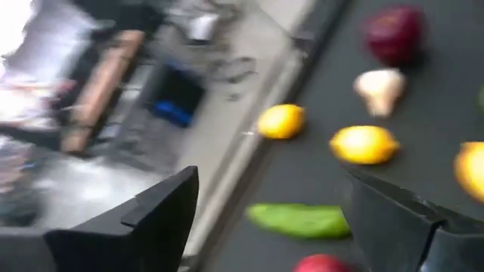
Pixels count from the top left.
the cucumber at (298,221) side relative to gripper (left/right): right
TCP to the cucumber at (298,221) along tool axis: 18 cm
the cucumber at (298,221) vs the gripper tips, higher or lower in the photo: lower
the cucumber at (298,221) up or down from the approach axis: down
